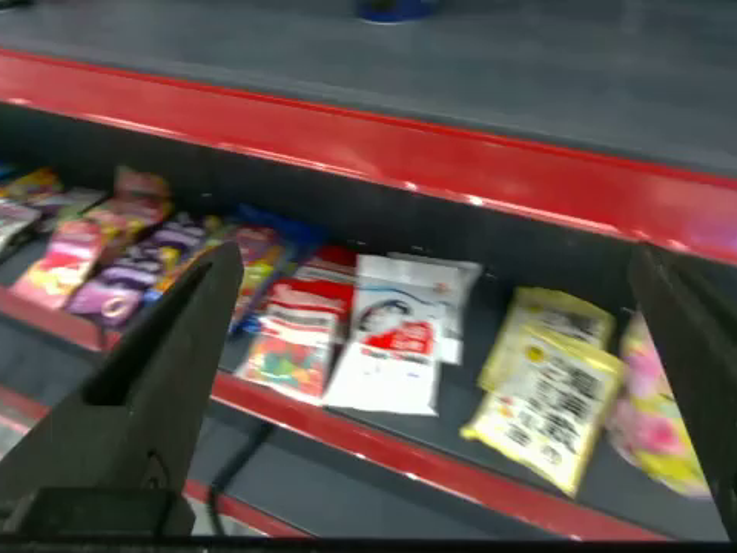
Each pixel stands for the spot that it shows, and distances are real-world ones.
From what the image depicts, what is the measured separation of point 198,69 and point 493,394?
1.532 feet

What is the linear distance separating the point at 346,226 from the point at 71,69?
488 mm

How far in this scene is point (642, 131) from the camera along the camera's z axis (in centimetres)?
27.2

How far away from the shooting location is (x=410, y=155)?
30.0 cm

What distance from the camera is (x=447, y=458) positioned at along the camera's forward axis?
0.588 metres

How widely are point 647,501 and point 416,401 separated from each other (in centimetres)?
27.4

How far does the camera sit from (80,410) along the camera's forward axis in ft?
0.263

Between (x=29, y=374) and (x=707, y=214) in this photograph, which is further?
(x=29, y=374)

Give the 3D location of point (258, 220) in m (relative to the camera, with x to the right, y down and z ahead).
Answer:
(-0.180, -0.093, 0.858)

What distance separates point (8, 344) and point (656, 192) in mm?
1472

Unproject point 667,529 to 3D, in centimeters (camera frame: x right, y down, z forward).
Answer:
(31.4, 26.5, 51.2)

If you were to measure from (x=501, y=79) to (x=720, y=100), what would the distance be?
13.4 cm

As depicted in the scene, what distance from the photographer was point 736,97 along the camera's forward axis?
30.0 cm

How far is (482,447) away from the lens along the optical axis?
585 millimetres

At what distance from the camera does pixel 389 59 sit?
0.366 metres

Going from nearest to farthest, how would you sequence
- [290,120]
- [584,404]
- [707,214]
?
[707,214] → [290,120] → [584,404]

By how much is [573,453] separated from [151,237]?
0.750 metres

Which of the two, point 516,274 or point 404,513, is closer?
point 516,274

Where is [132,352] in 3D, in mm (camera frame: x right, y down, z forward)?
(-41, 13, 91)

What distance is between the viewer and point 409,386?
63.0 centimetres

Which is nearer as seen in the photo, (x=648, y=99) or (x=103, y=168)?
(x=648, y=99)

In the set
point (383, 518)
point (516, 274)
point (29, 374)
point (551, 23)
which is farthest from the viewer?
point (29, 374)

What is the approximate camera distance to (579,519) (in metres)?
0.542
